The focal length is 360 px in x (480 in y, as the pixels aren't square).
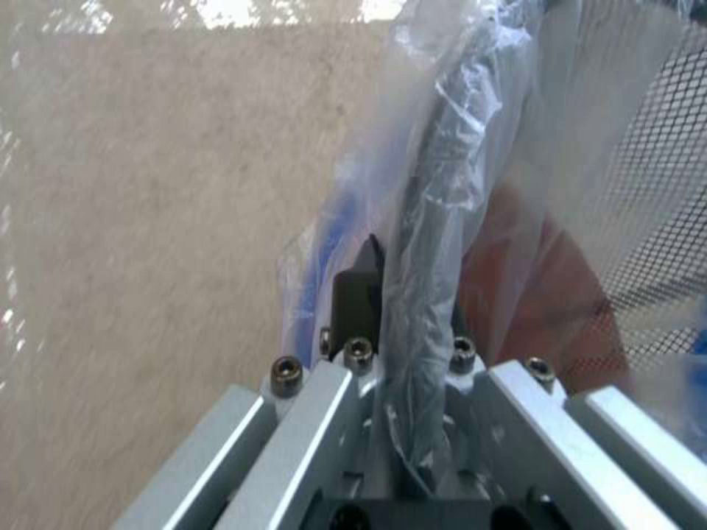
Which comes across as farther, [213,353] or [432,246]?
[213,353]

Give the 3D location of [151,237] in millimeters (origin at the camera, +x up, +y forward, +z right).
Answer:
(20, 387, -219)

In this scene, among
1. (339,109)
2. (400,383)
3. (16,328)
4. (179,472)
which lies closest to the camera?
(179,472)

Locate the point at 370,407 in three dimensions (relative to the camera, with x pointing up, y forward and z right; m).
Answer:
(-0.028, 0.093, 0.004)

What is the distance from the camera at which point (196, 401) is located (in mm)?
364

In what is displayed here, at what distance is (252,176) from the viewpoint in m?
0.435

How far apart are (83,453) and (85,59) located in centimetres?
31.5

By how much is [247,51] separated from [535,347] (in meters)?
0.428

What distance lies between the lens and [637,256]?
192 mm

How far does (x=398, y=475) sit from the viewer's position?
0.299ft

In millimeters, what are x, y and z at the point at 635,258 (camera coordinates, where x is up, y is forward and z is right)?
(2, 193, 152)

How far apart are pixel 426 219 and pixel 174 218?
37.6 centimetres

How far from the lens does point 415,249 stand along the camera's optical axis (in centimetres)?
9.4

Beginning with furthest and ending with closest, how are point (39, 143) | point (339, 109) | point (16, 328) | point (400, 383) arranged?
point (339, 109) → point (39, 143) → point (16, 328) → point (400, 383)

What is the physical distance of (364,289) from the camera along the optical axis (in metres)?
0.113

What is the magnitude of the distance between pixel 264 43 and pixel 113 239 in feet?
0.861

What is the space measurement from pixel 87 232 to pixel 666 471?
1.490 ft

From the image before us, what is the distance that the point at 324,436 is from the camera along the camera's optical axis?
0.070m

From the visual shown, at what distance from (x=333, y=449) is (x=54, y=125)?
46.0cm

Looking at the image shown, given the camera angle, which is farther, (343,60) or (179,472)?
(343,60)

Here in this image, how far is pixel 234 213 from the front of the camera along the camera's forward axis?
42.0cm

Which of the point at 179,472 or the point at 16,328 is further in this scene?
the point at 16,328

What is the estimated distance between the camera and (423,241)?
9.4 cm
